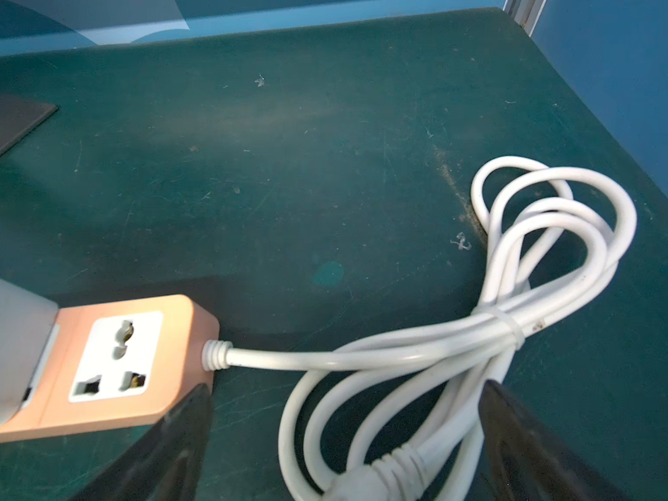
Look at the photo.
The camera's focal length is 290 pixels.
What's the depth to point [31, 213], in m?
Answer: Approximately 0.221 m.
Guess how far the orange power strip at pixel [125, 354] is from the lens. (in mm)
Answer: 144 mm, roughly.
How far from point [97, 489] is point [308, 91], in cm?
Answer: Somewhere around 29.5 cm.
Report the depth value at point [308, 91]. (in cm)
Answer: 28.6 cm, roughly.
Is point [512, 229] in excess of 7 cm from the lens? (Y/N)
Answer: Y.
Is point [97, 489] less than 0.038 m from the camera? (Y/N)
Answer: N.
